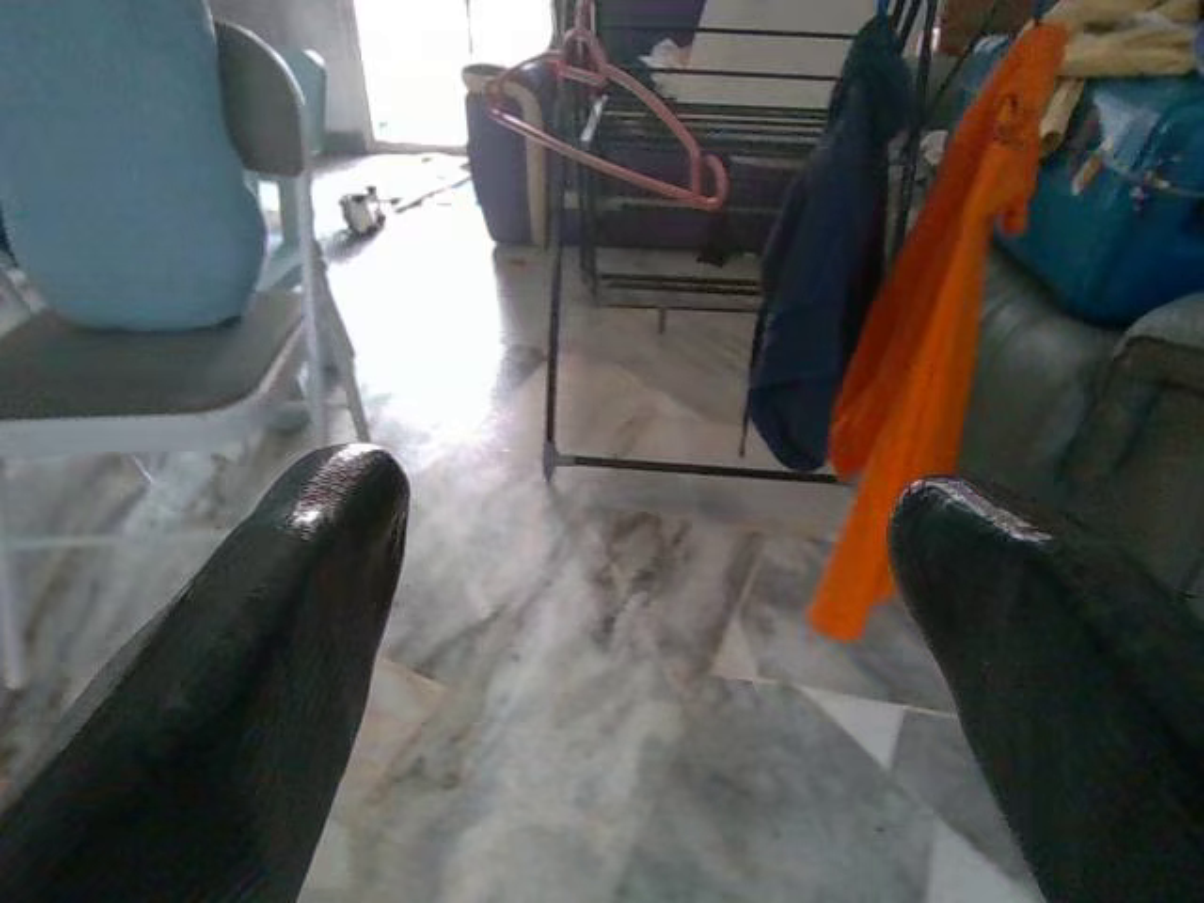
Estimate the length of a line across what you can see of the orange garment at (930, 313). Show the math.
Actual size ≈ 55.6 cm
Endpoints: (837, 638), (1006, 54)
Size in pixels = sqrt((1006 - 837)^2 + (638 - 54)^2) = 608 px
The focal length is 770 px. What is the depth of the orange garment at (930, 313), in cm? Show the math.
Distance from the camera = focal length * actual size / size in pixels = 770 * 55.6 / 608 = 70.4 cm
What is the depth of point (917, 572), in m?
0.10
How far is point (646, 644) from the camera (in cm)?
105.4
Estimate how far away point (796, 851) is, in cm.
83.2
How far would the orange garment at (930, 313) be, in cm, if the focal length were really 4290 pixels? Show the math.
Distance from the camera = focal length * actual size / size in pixels = 4290 * 55.6 / 608 = 392.3 cm
